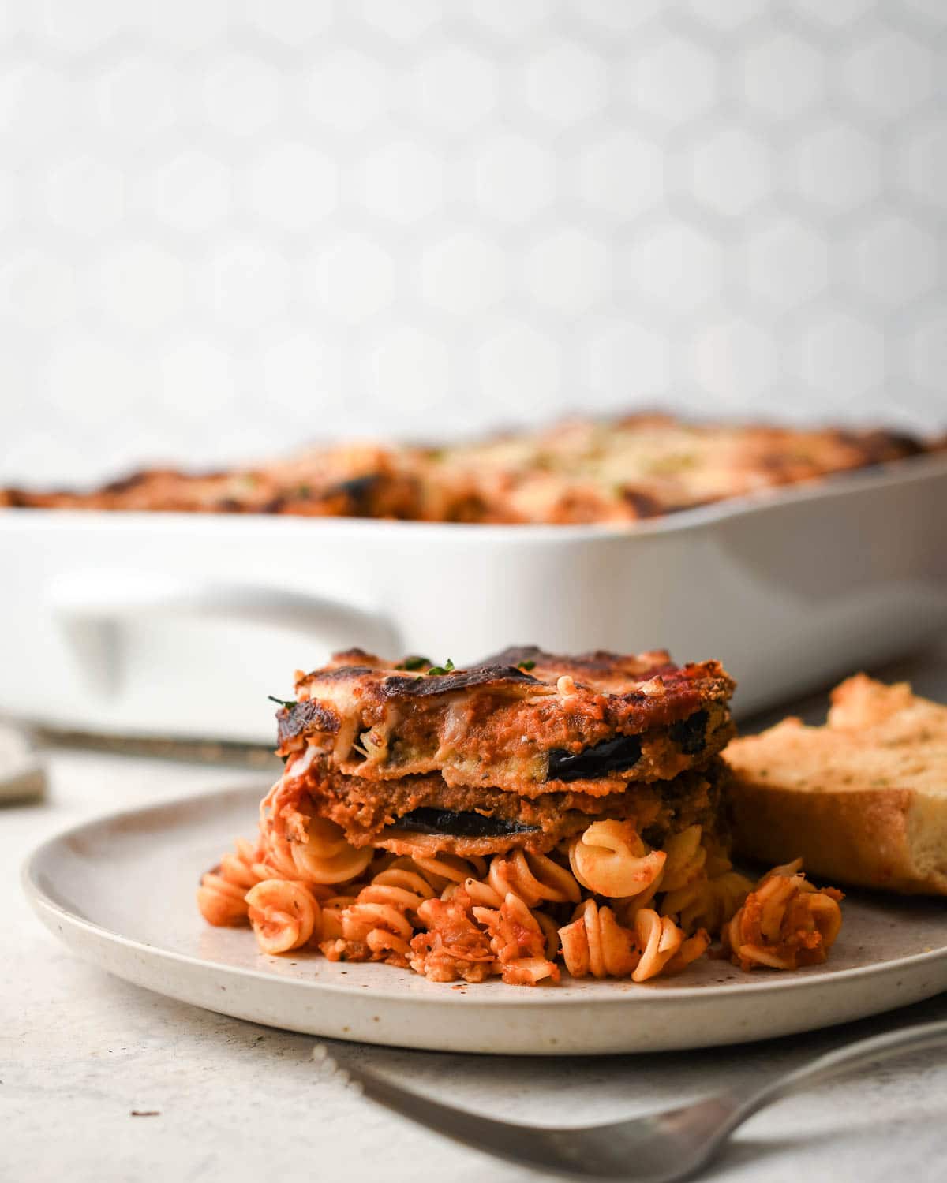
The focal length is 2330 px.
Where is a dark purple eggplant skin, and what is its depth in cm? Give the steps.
Pixel: (459, 823)
Edges: (397, 820), (537, 830)
Apparent size = √((537 - 397)² + (830 - 820)²) = 140 px
Actual size ≈ 2.9 cm
Distance = focal length × actual size / apparent size = 2330 × 2.9 / 140 = 48.3 cm
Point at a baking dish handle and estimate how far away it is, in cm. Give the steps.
Pixel: (196, 598)
Edges: (50, 608), (394, 626)
Apparent size = √((394 - 50)² + (626 - 608)²) = 344 px
Actual size ≈ 10.1 cm
Distance = focal length × actual size / apparent size = 2330 × 10.1 / 344 = 68.4 cm
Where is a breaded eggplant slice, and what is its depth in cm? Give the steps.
Pixel: (515, 719)
Edges: (277, 716), (731, 723)
Apparent size = √((731 - 277)² + (723 - 716)²) = 454 px
Actual size ≈ 9.3 cm
Distance = focal length × actual size / apparent size = 2330 × 9.3 / 454 = 47.7 cm
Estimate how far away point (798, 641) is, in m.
0.74
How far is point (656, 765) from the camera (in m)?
0.47
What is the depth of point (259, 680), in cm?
70.7
